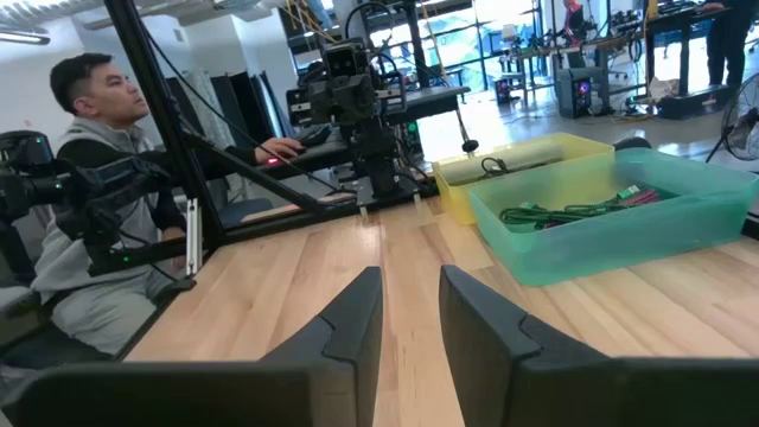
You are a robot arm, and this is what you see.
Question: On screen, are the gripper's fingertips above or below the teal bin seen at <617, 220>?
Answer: below

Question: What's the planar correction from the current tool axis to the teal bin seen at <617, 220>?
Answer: right 22.2 centimeters, down 7.8 centimeters

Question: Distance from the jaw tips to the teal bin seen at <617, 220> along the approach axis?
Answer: 24.8 centimeters

